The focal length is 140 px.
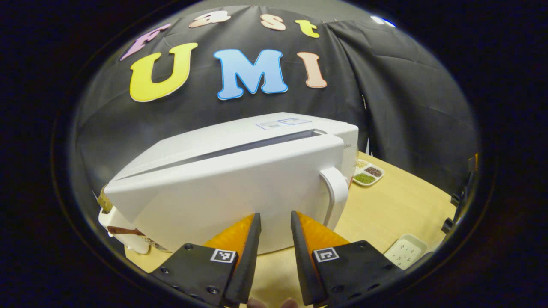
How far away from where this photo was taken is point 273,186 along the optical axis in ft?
0.46

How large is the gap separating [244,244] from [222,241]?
19 millimetres

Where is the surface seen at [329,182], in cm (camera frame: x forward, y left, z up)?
(13.8, -6.0, -3.0)

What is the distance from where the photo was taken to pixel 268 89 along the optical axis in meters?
0.60

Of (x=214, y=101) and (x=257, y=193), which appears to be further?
(x=214, y=101)

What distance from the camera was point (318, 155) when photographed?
0.469 feet

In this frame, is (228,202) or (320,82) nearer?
(228,202)

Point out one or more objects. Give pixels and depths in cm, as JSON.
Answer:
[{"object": "curved handle", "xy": [338, 197], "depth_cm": 13.3}, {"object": "microwave door", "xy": [240, 193], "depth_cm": 12.9}]

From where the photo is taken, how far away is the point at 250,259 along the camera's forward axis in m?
0.07

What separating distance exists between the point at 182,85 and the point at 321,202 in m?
0.65

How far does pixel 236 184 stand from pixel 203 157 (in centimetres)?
5.6

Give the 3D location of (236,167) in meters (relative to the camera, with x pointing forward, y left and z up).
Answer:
(0.118, 0.034, -0.009)

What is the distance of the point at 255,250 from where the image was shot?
0.279 feet

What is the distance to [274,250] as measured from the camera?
0.738 ft

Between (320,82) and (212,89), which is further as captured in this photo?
(320,82)

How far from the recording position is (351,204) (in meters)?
0.33

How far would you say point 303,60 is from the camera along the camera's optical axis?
2.038 ft

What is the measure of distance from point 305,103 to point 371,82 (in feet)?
2.01
